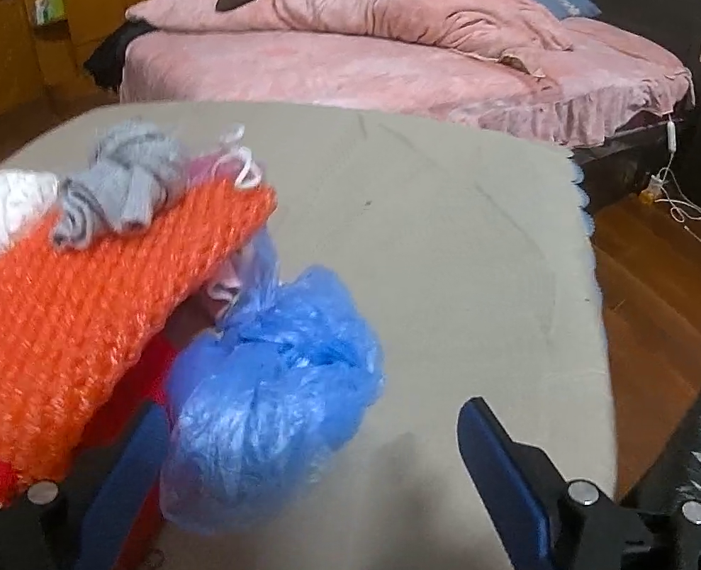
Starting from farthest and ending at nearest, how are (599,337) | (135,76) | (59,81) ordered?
(59,81), (135,76), (599,337)

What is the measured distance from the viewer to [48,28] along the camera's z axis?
2091 mm

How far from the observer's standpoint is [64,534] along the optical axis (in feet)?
0.186

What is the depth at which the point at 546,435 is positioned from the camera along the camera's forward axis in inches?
6.14

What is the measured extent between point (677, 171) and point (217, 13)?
5.872 feet

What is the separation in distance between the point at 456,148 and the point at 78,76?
3151mm

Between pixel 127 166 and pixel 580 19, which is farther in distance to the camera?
pixel 580 19

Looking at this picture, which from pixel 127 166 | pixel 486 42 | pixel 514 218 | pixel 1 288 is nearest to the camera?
pixel 1 288

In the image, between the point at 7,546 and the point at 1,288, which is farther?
the point at 1,288

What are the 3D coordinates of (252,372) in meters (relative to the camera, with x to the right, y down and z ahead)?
(-0.030, 0.027, 0.132)

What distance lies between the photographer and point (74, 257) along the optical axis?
135mm

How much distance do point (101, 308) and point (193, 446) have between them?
0.051 meters

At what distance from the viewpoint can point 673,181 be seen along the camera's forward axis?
1.365 m

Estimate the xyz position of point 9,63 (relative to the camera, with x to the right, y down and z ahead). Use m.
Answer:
(-2.534, -1.727, 2.213)

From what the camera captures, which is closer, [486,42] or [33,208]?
[33,208]

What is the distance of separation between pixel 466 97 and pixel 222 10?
87.4 centimetres

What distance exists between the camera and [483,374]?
17.9 cm

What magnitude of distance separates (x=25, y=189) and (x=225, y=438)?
14.7cm

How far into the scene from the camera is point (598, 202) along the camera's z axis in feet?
3.828

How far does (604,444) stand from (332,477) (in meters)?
0.113

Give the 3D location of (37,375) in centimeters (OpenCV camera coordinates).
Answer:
(-8.6, 2.5, 9.6)

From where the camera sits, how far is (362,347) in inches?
6.22

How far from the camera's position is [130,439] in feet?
0.278
